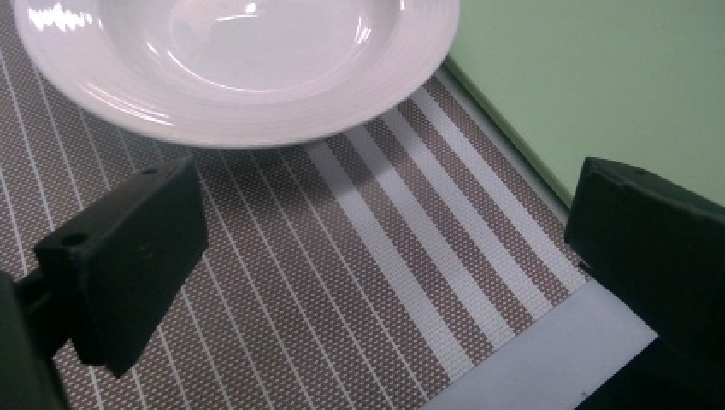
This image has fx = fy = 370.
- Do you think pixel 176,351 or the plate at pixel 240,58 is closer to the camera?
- pixel 176,351
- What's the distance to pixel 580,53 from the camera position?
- about 233 millimetres
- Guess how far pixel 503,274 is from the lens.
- about 165 millimetres
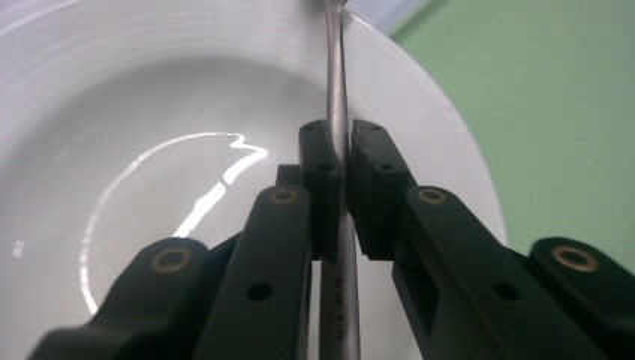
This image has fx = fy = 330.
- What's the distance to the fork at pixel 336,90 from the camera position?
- about 115 millimetres
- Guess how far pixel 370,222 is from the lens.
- about 85 millimetres
